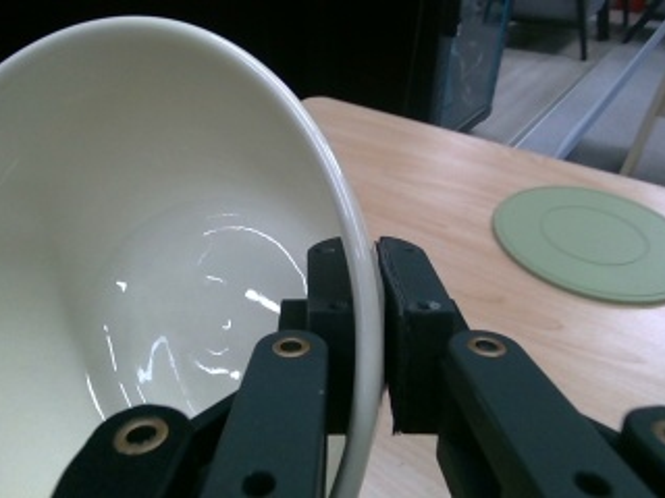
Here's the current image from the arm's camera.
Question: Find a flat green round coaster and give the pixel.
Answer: (597, 243)

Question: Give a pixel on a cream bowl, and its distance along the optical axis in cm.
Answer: (123, 239), 17.5cm

